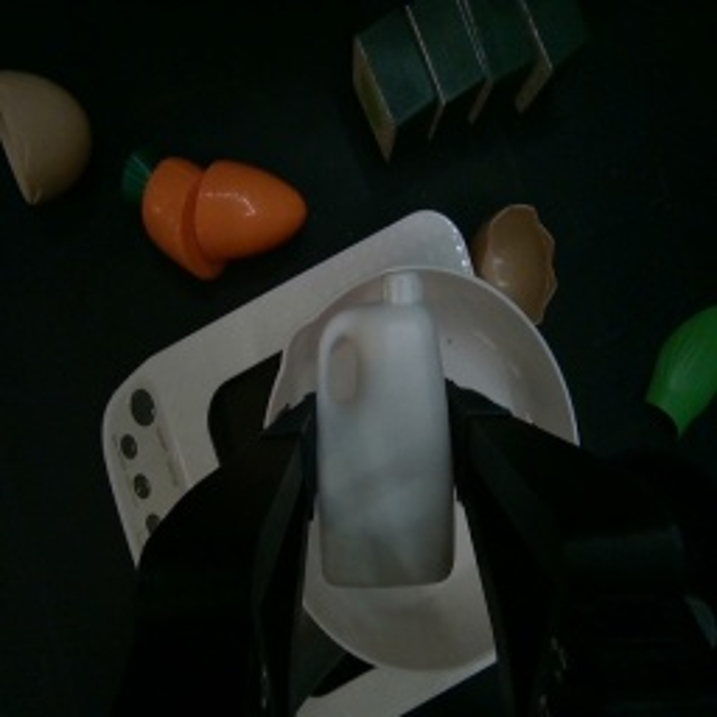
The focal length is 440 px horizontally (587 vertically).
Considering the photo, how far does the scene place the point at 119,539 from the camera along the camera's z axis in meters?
0.206

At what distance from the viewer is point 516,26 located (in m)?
0.185

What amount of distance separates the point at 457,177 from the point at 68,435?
210 mm

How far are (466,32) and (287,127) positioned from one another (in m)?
0.089

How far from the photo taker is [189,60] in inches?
8.46

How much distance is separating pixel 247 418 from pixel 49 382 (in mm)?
97

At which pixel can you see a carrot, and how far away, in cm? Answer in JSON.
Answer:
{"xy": [211, 205], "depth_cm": 18.8}

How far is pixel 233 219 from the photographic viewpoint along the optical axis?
0.190 meters

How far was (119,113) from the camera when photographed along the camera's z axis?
213 millimetres

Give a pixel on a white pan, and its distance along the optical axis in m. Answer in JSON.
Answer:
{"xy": [516, 351], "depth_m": 0.165}

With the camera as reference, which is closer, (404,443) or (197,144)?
(404,443)

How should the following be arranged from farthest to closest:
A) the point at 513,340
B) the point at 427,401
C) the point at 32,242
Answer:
1. the point at 32,242
2. the point at 513,340
3. the point at 427,401

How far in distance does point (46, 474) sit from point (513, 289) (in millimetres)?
230

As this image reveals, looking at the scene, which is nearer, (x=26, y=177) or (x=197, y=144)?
(x=26, y=177)

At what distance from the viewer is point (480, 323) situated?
16.7cm

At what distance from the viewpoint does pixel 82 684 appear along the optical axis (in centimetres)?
20.3

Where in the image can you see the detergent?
(379,424)

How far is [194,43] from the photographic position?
0.706 feet

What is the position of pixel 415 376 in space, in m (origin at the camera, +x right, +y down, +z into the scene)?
(0.013, 0.004, 0.107)

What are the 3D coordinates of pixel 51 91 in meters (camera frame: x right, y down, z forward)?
(-0.135, -0.087, 0.190)

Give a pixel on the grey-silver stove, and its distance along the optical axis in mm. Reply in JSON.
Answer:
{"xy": [183, 435], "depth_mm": 188}
